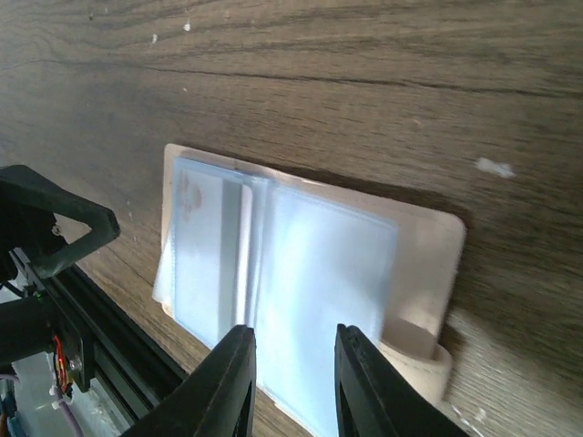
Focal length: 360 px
Prompt: Can you measure the spot at pixel (100, 138) to the spot at pixel (184, 388) in cm? Tell me briefly.
Response: 25.7 centimeters or so.

Prompt: distance between the spot at pixel (75, 311) and the spot at pixel (128, 39) in cm? Tell me briefly.
Response: Roughly 26.8 centimeters in a straight line.

Prompt: Taking the spot at pixel (387, 343) as the reference, how far behind it is the spot at pixel (274, 413) in depth in cm? Tell me briefly.
Response: Close to 6.0 centimeters.

Prompt: Compare the depth of the spot at pixel (100, 138) and the spot at pixel (75, 311); which is closer to the camera? Answer in a sentence.
Response: The nearer one is the spot at pixel (100, 138).

Prompt: Estimate depth: the spot at pixel (184, 388). Use cm. Tell me briefly.
Response: Roughly 6.2 centimeters from the viewpoint.

Prompt: distance camera the spot at pixel (49, 226)
Use cm. Answer in a sentence.
Response: Its depth is about 20.8 centimeters.

Prompt: Find the distance between the spot at pixel (128, 39) and the camera. Use cm. Tell me briefly.
Response: Approximately 22.0 centimeters.

